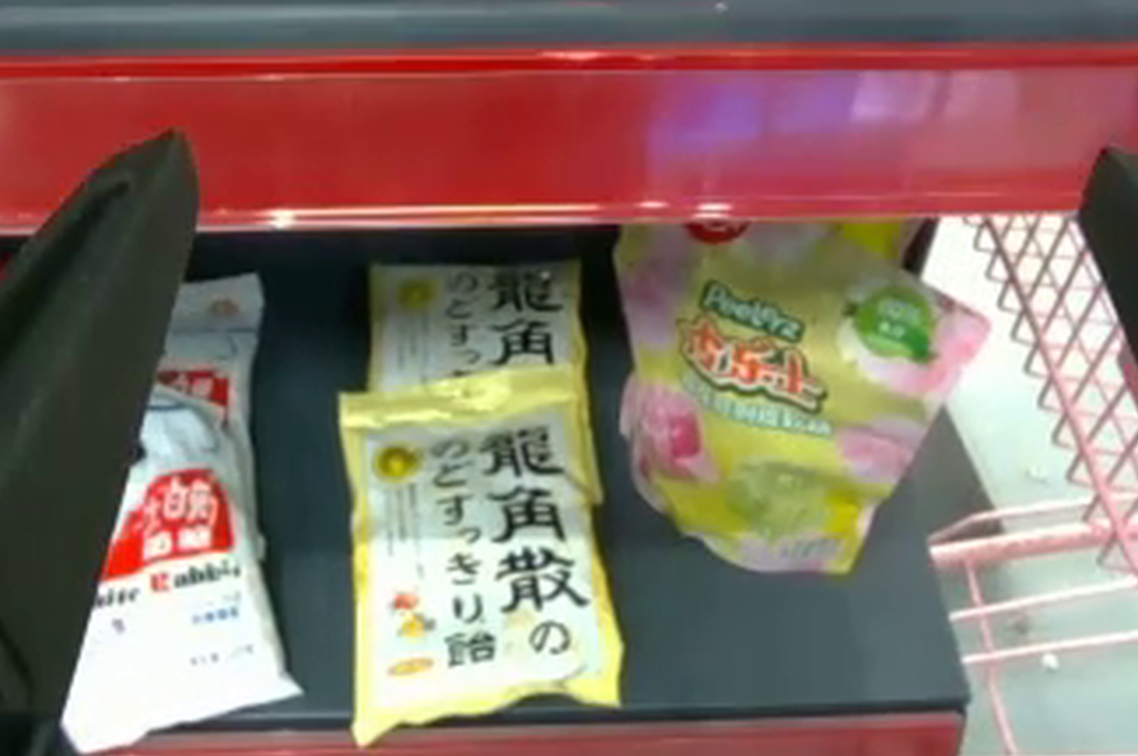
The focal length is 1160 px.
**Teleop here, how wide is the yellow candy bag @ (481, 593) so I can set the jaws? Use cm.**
11.7 cm.

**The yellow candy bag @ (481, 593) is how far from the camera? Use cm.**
54.5 cm.

